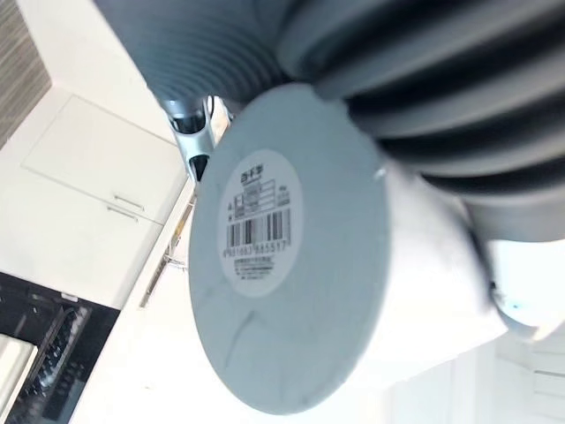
(1) Would you say the barcode label near x=264, y=266 is behind the dark ribbed cover near x=416, y=79, depth-wise, from the camera's view? Reply YES or NO.
Solution: YES.
(2) In terms of distance from the camera, does point x=430, y=299 exceed point x=262, y=158? Reply YES or NO.
Solution: NO.
(3) point x=432, y=268 further than 3 cm from cam
Reply YES or NO.
Solution: YES.
